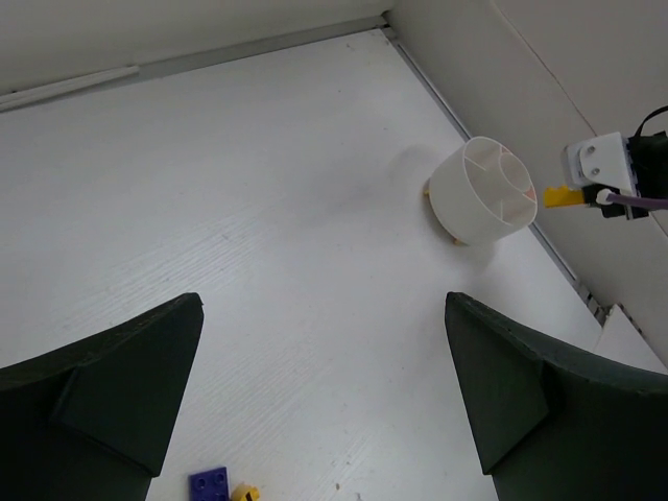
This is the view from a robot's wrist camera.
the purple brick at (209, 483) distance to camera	34.9 centimeters
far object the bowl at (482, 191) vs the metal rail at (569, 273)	The metal rail
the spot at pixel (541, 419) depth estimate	8.1 centimeters
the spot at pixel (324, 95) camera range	61.2 centimeters
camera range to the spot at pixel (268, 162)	51.6 centimeters
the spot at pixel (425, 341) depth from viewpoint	53.3 centimeters
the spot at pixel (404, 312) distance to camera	53.4 centimeters
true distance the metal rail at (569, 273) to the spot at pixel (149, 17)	79.8 centimeters
